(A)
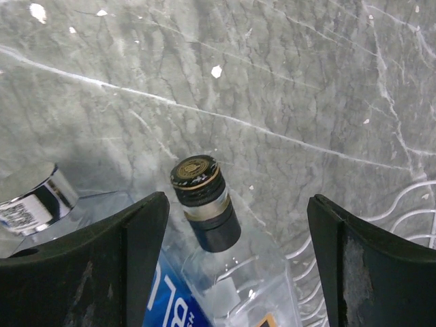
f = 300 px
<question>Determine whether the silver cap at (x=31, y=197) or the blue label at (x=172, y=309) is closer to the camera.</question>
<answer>silver cap</answer>
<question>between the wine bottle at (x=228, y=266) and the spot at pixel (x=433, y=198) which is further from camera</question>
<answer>spot at pixel (x=433, y=198)</answer>
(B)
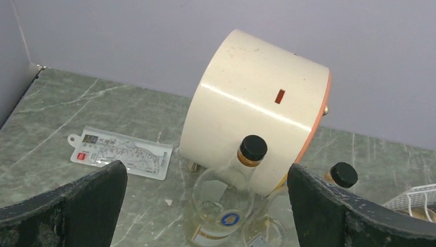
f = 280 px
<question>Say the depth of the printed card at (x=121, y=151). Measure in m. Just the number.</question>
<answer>0.529</answer>
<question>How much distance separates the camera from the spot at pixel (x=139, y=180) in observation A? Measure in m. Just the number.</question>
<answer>0.215</answer>
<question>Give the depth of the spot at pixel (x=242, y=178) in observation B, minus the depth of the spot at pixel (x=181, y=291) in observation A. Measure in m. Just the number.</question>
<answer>0.092</answer>
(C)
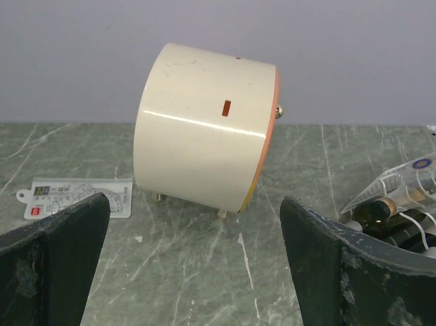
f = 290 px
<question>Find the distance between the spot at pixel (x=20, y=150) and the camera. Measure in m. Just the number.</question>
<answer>0.549</answer>
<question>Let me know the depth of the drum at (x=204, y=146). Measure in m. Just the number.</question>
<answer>0.372</answer>
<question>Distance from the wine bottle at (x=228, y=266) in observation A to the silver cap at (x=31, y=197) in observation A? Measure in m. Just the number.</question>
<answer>0.116</answer>
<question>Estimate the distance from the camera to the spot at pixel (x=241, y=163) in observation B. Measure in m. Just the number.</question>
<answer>0.304</answer>
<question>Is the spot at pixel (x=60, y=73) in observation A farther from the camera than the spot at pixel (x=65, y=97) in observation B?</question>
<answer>no</answer>
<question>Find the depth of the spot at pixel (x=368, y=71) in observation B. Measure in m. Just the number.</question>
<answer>0.599</answer>
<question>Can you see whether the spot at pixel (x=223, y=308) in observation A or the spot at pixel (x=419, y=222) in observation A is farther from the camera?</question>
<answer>spot at pixel (x=419, y=222) in observation A</answer>
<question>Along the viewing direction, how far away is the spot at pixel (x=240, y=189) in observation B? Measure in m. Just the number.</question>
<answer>0.337</answer>
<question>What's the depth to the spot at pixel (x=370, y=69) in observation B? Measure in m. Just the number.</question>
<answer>0.596</answer>
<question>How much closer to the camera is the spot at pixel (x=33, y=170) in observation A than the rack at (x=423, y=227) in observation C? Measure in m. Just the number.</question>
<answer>0.311</answer>
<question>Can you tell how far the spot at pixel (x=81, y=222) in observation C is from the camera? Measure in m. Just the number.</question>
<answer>0.111</answer>
